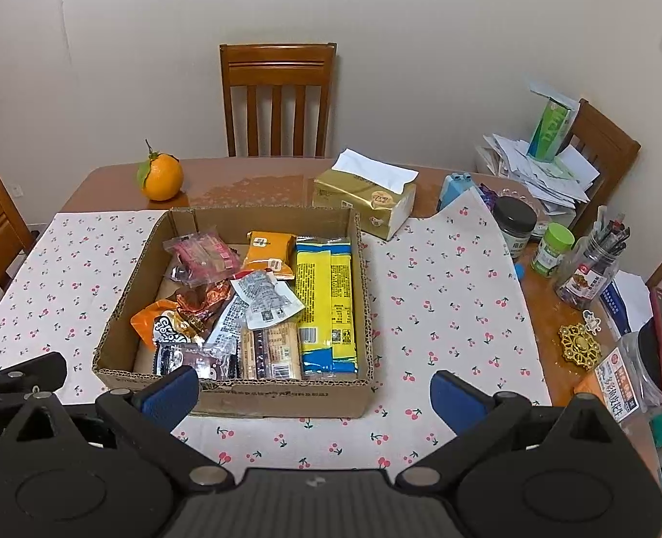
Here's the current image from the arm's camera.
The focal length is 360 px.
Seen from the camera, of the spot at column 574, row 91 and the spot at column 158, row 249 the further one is the spot at column 574, row 91.
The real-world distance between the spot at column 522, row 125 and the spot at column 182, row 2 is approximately 134.2 cm.
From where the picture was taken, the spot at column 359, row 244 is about 40.4 cm away.
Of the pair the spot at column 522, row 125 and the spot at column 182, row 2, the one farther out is the spot at column 522, row 125.
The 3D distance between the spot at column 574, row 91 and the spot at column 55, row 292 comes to 171.4 cm.
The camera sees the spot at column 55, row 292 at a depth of 41.1 cm.
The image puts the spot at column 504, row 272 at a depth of 45.6 cm.
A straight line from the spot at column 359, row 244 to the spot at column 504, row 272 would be 21.5 cm long.
